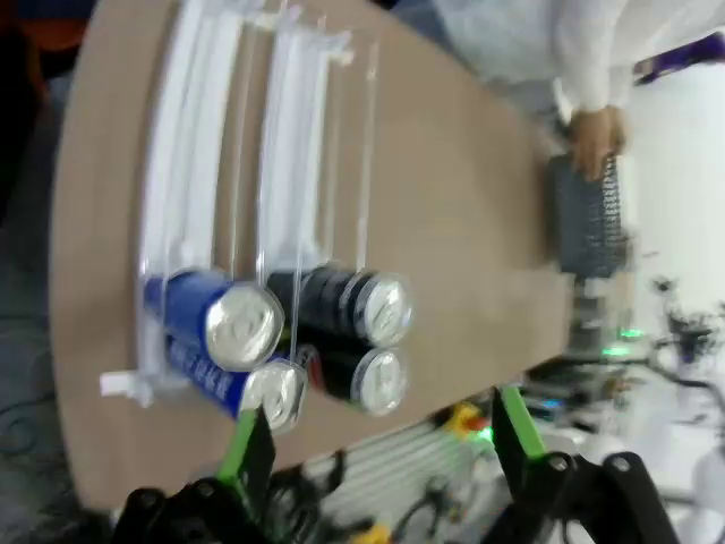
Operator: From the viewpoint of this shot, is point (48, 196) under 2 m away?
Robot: Yep.
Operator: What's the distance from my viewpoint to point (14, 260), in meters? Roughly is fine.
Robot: ~0.82 m.
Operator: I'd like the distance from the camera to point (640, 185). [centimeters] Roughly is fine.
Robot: ~336 cm.
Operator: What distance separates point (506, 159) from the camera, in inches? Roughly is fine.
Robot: ~30 in.
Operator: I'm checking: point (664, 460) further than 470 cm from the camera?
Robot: Nope.
